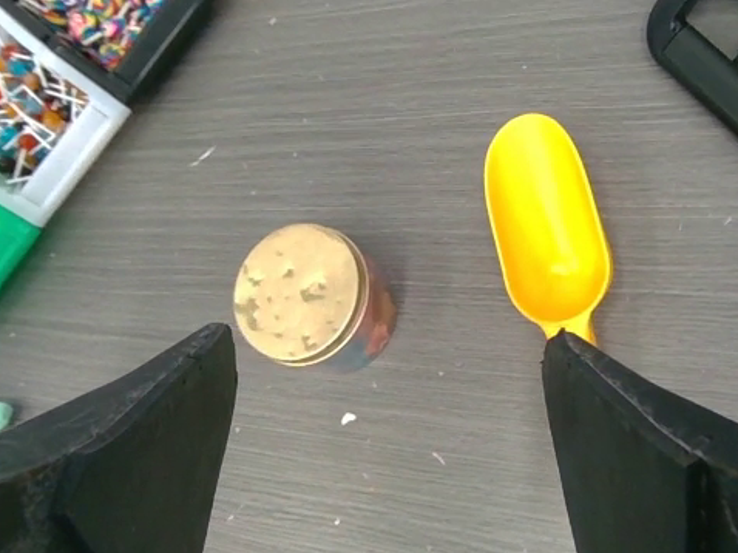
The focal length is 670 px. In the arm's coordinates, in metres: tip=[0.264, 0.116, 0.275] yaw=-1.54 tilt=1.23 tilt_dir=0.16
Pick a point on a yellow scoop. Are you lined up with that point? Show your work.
Yellow scoop: pixel (551, 247)
Going straight down, the gripper lands at: (559, 434)
Gap right in the image ~ 0.011 m
Gap up in the image ~ 0.093 m
Image right, in the arm's axes = (cos(yaw), sin(yaw)) = (cos(-1.54), sin(-1.54)) = (0.031, -1.000)
Image up, in the arm's axes = (-sin(yaw), cos(yaw)) = (1.000, 0.031)
Move = gap right * image right + gap up * image up = 0.011 * (0.031, -1.000) + 0.093 * (1.000, 0.031) = (0.093, -0.008) m
New position = tip + move = (0.264, 0.116) + (0.093, -0.008) = (0.357, 0.108) m
Length of the move = sqrt(0.093**2 + (-0.008)**2) = 0.093 m
Lined up (within 0.02 m)? 0.093 >= 0.02, so no
